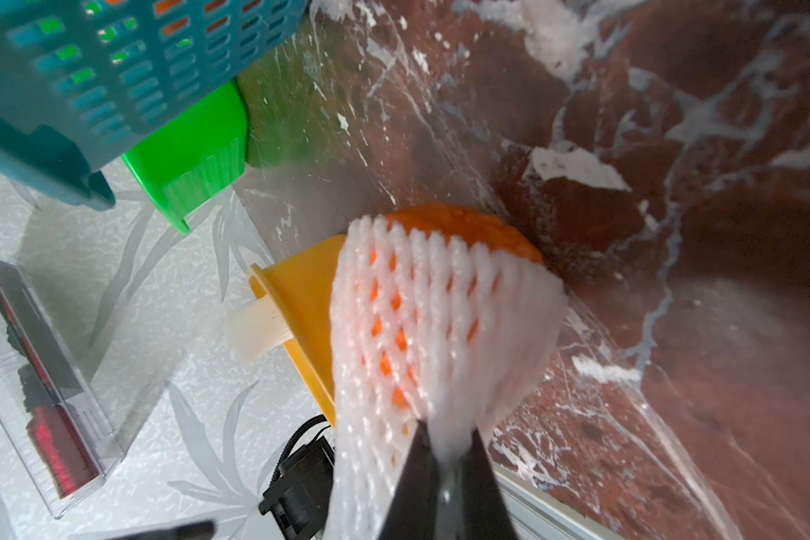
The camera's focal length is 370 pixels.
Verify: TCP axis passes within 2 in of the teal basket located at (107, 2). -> No
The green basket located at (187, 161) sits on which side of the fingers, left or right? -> left
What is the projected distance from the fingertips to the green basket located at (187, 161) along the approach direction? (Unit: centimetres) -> 22.7
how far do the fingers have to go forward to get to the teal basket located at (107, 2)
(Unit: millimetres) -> 28
